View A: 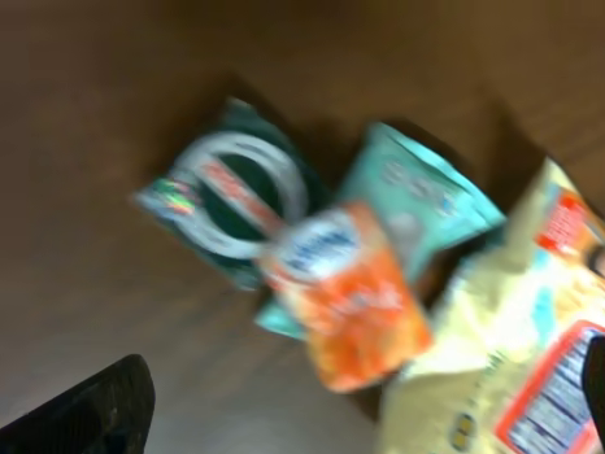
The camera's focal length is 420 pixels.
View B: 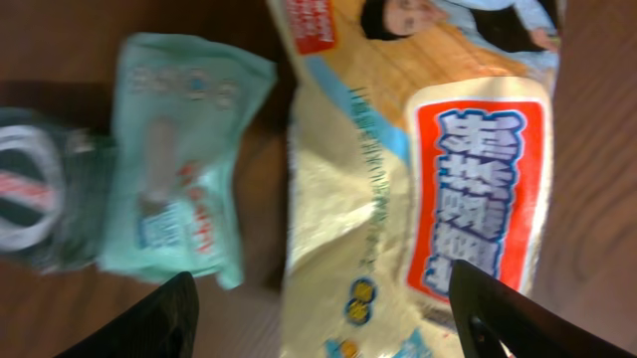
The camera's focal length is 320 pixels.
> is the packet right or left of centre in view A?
right
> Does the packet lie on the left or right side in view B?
right
